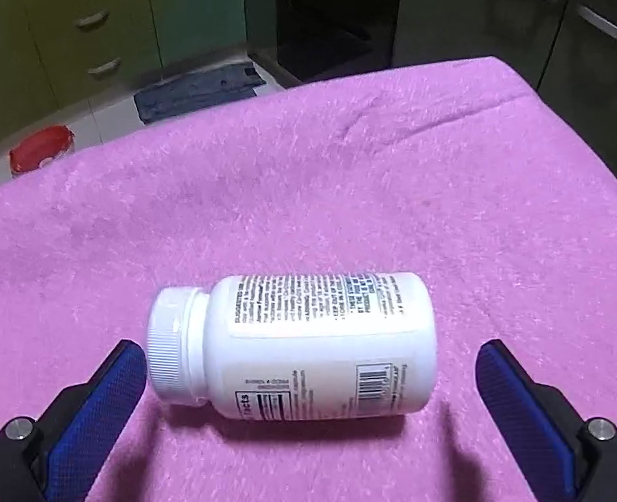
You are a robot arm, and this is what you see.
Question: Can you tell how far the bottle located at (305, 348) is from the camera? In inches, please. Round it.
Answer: Its depth is about 4 in.

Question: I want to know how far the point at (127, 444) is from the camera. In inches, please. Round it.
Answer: I'd say 5 in.

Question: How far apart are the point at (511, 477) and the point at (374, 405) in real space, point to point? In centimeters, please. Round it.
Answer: Estimated: 7 cm.

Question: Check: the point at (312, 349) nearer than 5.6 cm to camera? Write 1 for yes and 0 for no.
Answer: 0

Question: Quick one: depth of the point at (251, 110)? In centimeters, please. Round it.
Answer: 20 cm from the camera.

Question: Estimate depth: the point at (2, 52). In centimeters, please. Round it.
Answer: Close to 101 cm.

